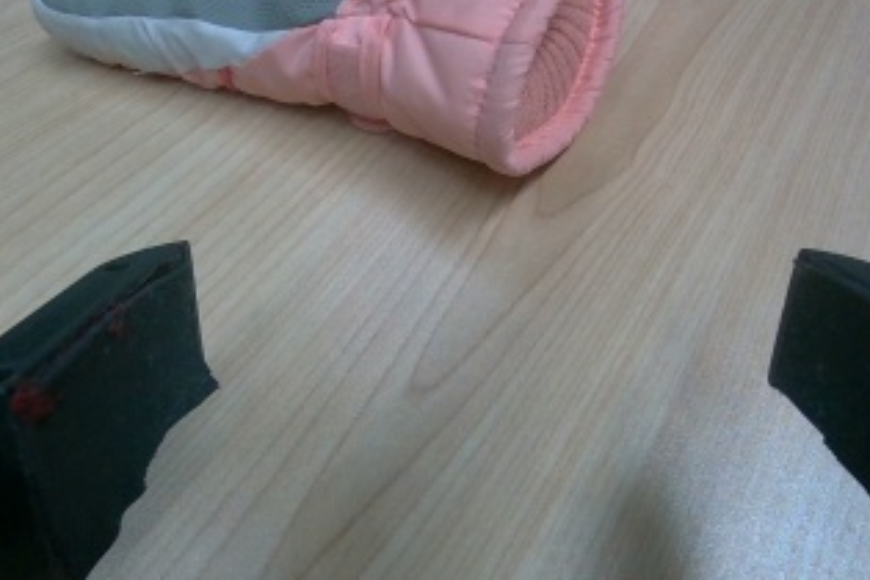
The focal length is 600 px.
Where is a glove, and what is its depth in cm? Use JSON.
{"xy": [432, 20], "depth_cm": 14.8}
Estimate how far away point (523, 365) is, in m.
0.132
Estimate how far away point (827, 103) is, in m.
0.182
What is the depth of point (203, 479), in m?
0.120
